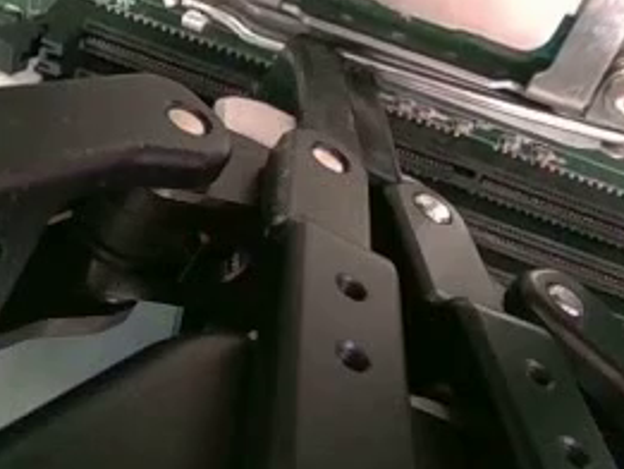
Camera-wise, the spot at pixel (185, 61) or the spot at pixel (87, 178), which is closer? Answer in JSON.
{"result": "spot at pixel (87, 178)"}
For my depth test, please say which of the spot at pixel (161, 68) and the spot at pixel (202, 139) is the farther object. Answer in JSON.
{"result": "spot at pixel (161, 68)"}
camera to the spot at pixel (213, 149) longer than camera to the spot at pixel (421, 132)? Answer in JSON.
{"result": false}
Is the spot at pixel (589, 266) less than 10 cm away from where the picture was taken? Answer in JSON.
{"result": false}
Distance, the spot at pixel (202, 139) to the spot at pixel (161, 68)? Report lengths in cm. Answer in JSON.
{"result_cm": 5.5}
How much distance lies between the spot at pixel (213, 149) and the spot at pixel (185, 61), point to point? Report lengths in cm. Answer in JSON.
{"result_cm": 5.4}
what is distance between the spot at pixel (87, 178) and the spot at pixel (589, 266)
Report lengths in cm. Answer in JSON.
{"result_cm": 10.6}
